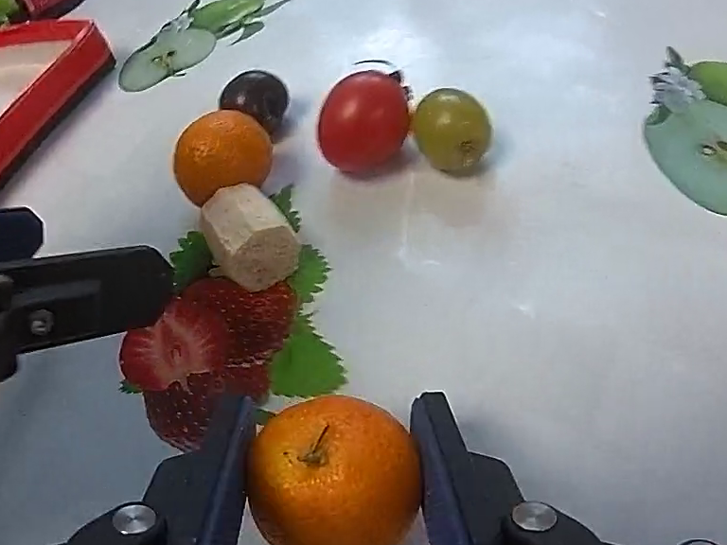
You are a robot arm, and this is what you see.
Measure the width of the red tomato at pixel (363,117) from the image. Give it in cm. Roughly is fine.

3cm

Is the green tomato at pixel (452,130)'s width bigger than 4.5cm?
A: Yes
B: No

B

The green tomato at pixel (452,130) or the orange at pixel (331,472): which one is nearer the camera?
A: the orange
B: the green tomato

A

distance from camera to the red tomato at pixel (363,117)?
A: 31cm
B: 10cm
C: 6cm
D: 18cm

D

